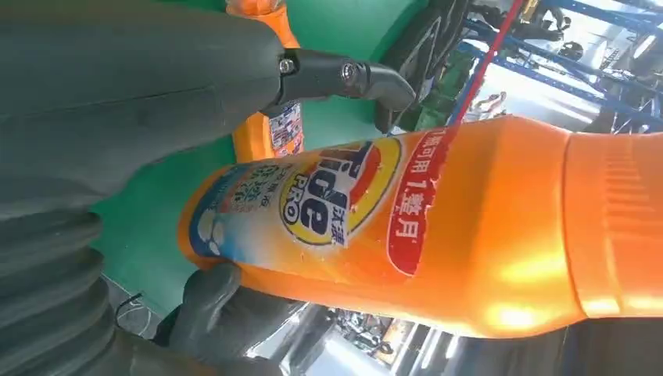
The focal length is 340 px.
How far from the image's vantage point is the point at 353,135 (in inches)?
27.58
